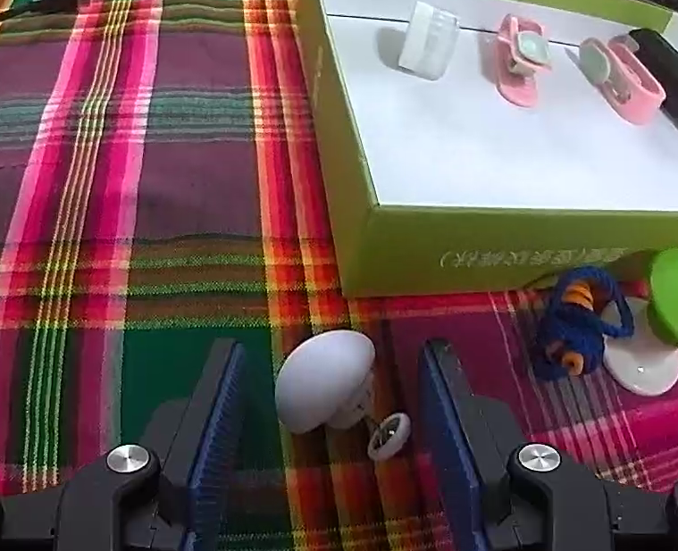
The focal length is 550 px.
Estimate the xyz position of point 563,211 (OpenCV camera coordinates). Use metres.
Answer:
(0.054, -0.015, 0.125)

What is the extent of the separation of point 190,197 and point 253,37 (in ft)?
0.29

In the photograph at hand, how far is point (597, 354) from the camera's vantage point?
132 mm

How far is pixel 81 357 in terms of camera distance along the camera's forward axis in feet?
0.41

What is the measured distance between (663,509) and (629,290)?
0.10 meters

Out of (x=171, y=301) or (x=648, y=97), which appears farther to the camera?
(x=648, y=97)

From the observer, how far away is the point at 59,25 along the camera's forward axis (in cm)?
19.5

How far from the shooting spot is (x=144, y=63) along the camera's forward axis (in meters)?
0.19

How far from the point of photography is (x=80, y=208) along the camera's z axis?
0.482ft

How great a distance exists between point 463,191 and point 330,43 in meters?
0.06

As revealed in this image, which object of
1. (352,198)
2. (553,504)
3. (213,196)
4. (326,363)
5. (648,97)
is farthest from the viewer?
(648,97)

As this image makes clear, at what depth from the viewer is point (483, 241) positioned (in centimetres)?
12.9

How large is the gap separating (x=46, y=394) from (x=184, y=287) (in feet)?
0.15

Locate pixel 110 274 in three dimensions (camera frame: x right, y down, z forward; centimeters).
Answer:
(-6.0, 0.1, 13.7)

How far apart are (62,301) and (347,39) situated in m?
0.15

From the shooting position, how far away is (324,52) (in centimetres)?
15.8

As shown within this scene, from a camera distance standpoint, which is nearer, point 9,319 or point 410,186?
point 9,319

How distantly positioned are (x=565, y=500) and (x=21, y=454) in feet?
0.37

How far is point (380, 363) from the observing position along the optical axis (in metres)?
0.14

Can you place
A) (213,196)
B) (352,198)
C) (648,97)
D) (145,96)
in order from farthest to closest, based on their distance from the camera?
(648,97), (145,96), (213,196), (352,198)

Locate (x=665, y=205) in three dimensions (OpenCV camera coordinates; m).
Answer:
(0.130, -0.024, 0.190)

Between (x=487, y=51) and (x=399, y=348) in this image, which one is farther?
(x=487, y=51)

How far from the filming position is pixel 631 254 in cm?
14.7
